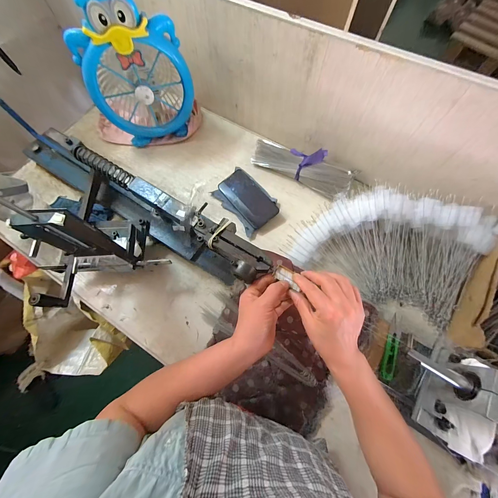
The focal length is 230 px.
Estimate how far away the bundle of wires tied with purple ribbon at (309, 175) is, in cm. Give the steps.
Opposite edges: (253, 153), (350, 188)
Actual size across the view ~ 25.7 cm
Size in pixels = sqrt((350 - 253)**2 + (188 - 153)**2) = 103 px
Distance from the camera = focal length * actual size / size in pixels = 230 * 25.7 / 103 = 57.4 cm
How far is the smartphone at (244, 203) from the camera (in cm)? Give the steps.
Opposite edges: (228, 176), (269, 220)
Actual size across the view ~ 15.0 cm
Size in pixels = sqrt((269 - 228)**2 + (220 - 176)**2) = 60 px
Distance from the camera = focal length * actual size / size in pixels = 230 * 15.0 / 60 = 57.5 cm
